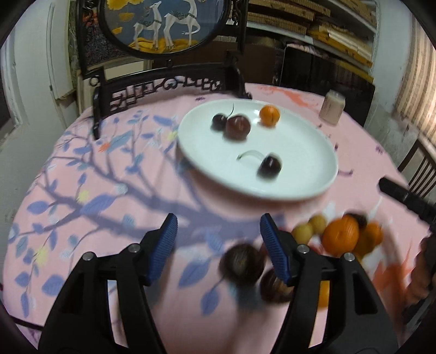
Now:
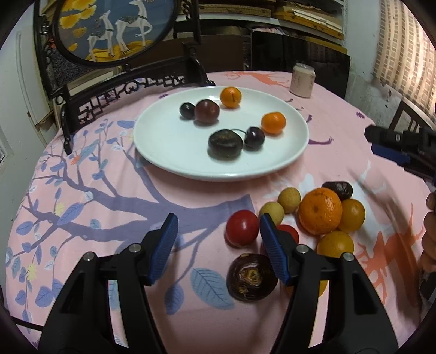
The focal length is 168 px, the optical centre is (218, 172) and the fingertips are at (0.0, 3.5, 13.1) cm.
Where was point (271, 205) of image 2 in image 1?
[301, 225]
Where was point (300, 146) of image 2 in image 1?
[330, 177]
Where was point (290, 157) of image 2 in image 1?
[321, 186]
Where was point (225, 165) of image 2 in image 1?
[264, 184]
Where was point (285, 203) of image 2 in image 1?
[314, 225]
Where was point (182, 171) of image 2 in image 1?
[225, 182]
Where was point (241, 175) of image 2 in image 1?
[278, 196]
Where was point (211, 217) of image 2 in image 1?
[249, 232]
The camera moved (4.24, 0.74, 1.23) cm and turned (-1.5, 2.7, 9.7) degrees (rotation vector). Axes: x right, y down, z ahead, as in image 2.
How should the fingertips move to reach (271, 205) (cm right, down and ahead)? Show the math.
In image 1: (301, 225)
Lens distortion: too large to triangulate
Estimated depth ≈ 14.3 cm
Right of the camera ≈ 4.7 cm
Down from the camera ≈ 2.9 cm
From the fingertips = (right, down, depth) - fingertips = (4.7, 2.9, 14.3) - (0.0, 3.5, 13.1) = (4.7, -0.6, 1.2) cm
If I closed now, would that point be between the fingertips? maybe
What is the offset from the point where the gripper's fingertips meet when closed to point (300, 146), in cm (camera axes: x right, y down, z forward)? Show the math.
In image 1: (330, 177)
Lens distortion: too large to triangulate
Estimated depth ≈ 18.2 cm
Right of the camera ≈ 9.8 cm
Down from the camera ≈ -3.1 cm
From the fingertips = (right, down, depth) - fingertips = (9.8, -3.1, 18.2) - (0.0, 3.5, 13.1) = (9.8, -6.6, 5.1) cm
If I closed now, would that point be between the fingertips? no
